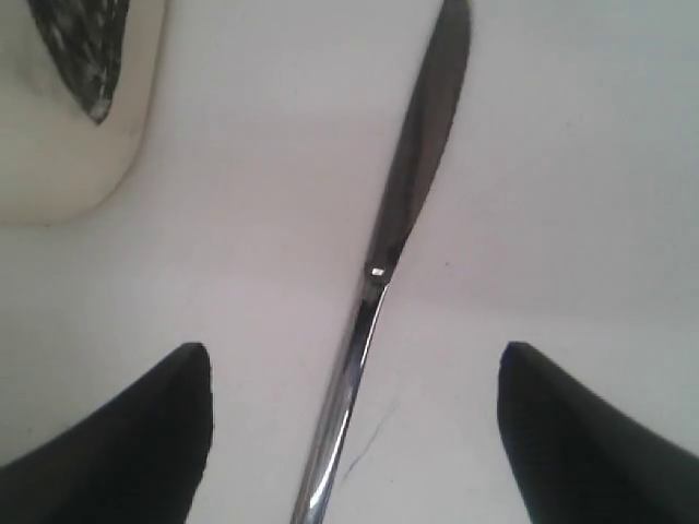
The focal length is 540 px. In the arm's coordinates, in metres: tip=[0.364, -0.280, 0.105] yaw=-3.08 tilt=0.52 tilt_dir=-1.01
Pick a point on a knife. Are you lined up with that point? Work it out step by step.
Knife: at (404, 209)
Where the gripper would land: (409, 344)
Gap right in the image ≈ -0.001 m
Gap up in the image ≈ 0.050 m
Image right, in the arm's axes = (cos(yaw), sin(yaw)) = (cos(-3.08), sin(-3.08)) = (-0.998, -0.062)
Image up, in the arm's axes = (-sin(yaw), cos(yaw)) = (0.062, -0.998)
Move = gap right × image right + gap up × image up = -0.001 × (-0.998, -0.062) + 0.050 × (0.062, -0.998) = (0.004, -0.050) m
New position = tip + move = (0.364, -0.280) + (0.004, -0.050) = (0.368, -0.330) m
Length of the move = √(0.004² + (-0.050)²) = 0.050 m
Lined up (within 0.02 m)? 0.050 ≥ 0.02, so no
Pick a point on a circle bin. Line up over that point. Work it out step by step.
Circle bin: at (55, 152)
Where the gripper would land: (409, 344)
Gap right in the image ≈ -0.112 m
Gap up in the image ≈ 0.066 m
Image right, in the arm's axes = (cos(yaw), sin(yaw)) = (cos(-3.08), sin(-3.08)) = (-0.998, -0.062)
Image up, in the arm's axes = (-sin(yaw), cos(yaw)) = (0.062, -0.998)
Move = gap right × image right + gap up × image up = -0.112 × (-0.998, -0.062) + 0.066 × (0.062, -0.998) = (0.116, -0.059) m
New position = tip + move = (0.364, -0.280) + (0.116, -0.059) = (0.480, -0.339) m
Length of the move = √(0.116² + (-0.059)²) = 0.130 m
Lined up before the move (within 0.02 m)? 0.130 ≥ 0.02, so no
